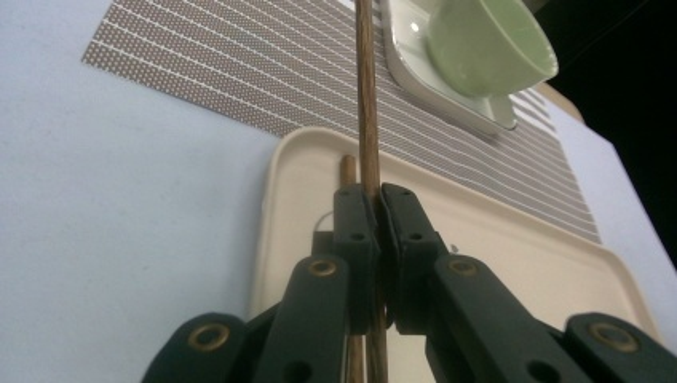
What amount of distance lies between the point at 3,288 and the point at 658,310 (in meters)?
0.522

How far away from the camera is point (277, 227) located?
0.152 m

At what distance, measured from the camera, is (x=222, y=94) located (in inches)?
6.71

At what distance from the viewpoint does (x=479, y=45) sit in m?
0.259

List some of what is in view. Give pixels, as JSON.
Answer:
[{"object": "brown chopstick", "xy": [368, 96]}]

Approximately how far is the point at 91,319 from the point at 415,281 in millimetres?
100

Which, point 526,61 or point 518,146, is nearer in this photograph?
point 526,61

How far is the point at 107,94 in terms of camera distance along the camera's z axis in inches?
5.49

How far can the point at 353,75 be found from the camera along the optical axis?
24.1cm

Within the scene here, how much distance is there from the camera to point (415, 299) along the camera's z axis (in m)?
0.076

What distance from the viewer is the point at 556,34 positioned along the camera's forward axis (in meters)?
1.231

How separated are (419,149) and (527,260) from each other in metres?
0.119

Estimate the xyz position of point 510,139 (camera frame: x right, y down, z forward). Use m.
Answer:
(0.172, -0.052, 0.347)

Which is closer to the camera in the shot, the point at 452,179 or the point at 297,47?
the point at 297,47

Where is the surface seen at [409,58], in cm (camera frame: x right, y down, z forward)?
(5.9, -11.3, 29.2)

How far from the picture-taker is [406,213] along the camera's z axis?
87 millimetres

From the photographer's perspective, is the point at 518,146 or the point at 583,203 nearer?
the point at 518,146

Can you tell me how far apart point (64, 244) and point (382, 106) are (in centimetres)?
19.5
